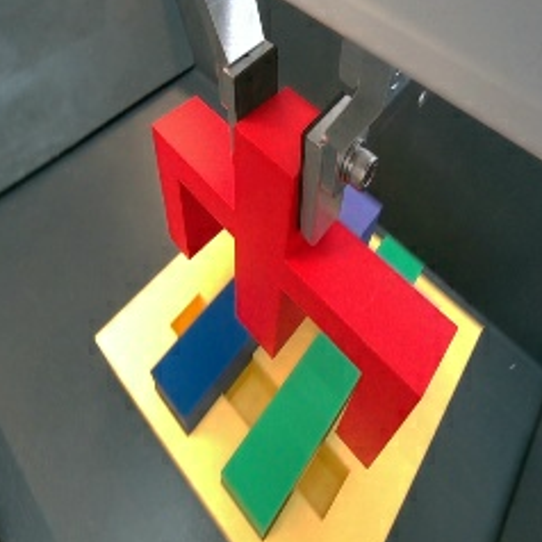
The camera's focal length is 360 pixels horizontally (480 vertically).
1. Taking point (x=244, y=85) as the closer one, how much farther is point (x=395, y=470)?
5.0 inches farther.
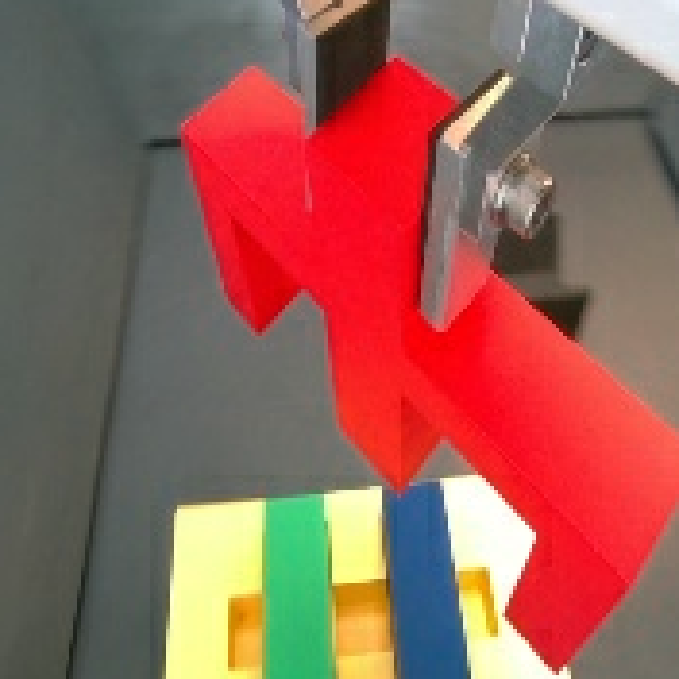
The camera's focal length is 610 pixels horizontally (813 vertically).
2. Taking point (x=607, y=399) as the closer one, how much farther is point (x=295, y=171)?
1.7 inches farther.
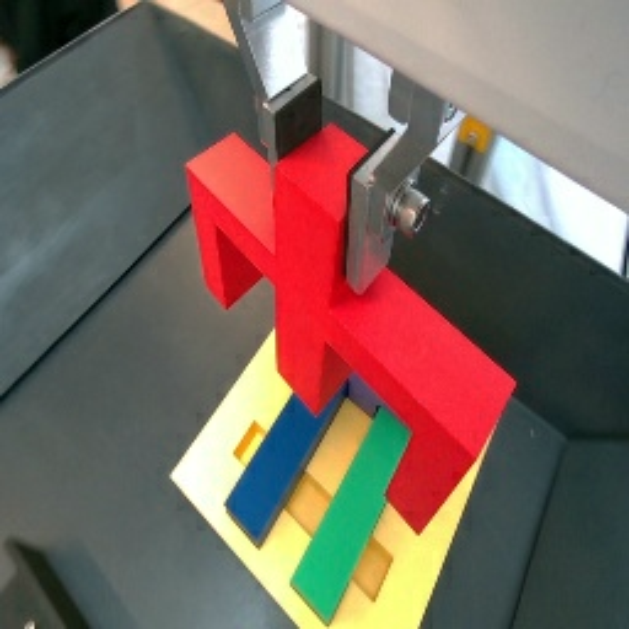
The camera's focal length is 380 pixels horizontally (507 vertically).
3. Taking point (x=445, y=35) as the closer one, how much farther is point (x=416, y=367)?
2.8 inches farther.
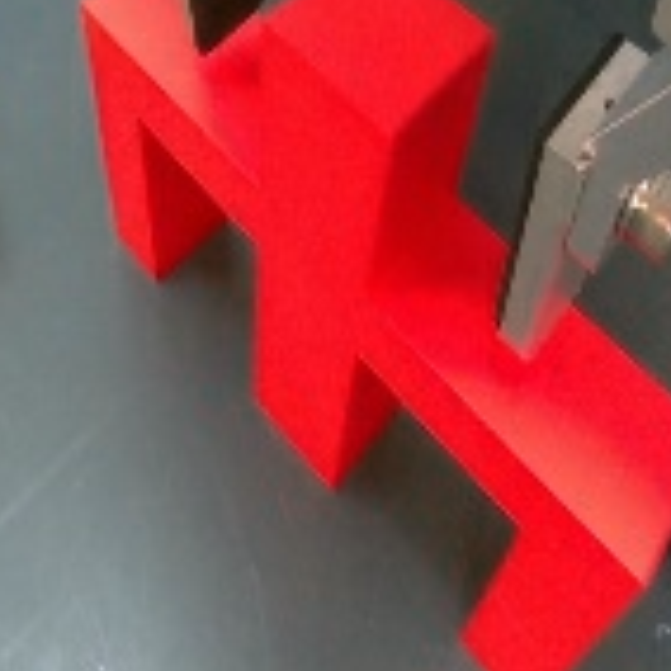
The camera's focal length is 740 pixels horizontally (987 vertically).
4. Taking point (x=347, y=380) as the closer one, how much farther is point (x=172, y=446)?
1.4 inches farther.
